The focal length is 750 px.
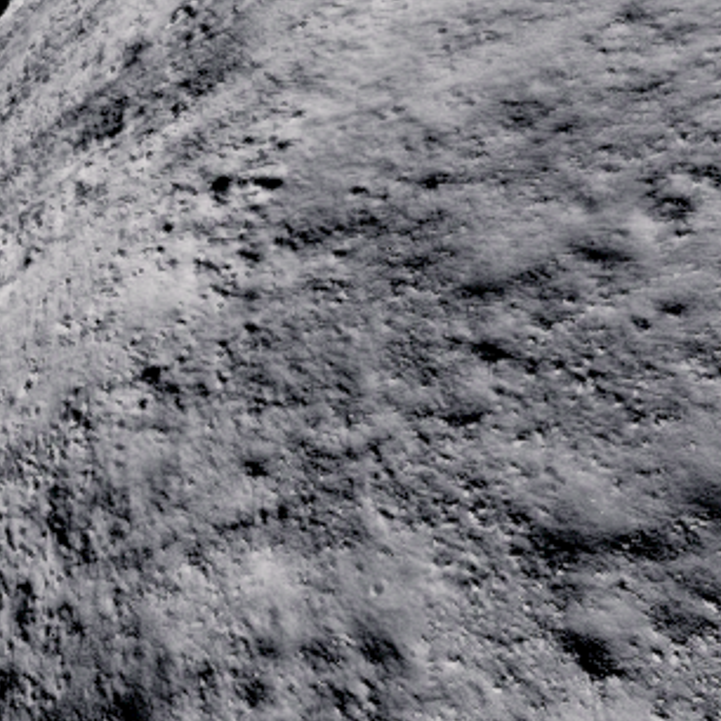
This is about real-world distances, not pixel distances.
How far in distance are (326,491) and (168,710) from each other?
3721 mm

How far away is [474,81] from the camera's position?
14321 mm

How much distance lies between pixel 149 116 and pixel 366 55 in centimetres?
1080

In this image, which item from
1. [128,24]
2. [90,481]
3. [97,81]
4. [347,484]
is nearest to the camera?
[347,484]

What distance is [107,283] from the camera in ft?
64.0

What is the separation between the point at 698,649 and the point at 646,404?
8.68ft

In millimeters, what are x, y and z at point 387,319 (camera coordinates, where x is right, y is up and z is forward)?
(359, 664, 12112)

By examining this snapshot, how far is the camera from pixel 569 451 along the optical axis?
30.0 ft

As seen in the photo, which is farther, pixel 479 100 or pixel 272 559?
pixel 479 100

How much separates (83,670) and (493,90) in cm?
1210

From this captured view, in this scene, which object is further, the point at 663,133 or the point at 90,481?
the point at 90,481

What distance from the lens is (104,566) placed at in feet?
42.2

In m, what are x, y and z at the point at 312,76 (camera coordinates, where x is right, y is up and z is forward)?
(-1.28, 7.09, 18.61)

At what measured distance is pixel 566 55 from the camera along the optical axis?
43.2ft

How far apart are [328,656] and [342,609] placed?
0.58m

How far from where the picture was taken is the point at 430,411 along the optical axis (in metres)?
10.6

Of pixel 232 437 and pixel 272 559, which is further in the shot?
pixel 232 437

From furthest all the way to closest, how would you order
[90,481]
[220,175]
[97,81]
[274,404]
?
1. [97,81]
2. [220,175]
3. [90,481]
4. [274,404]

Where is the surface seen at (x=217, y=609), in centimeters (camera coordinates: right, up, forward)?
(-211, -359, 1082)

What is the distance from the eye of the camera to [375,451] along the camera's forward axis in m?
10.7

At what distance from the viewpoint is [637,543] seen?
8.17 m

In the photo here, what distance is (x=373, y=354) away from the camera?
38.9 feet

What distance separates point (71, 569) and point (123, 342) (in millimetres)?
5580
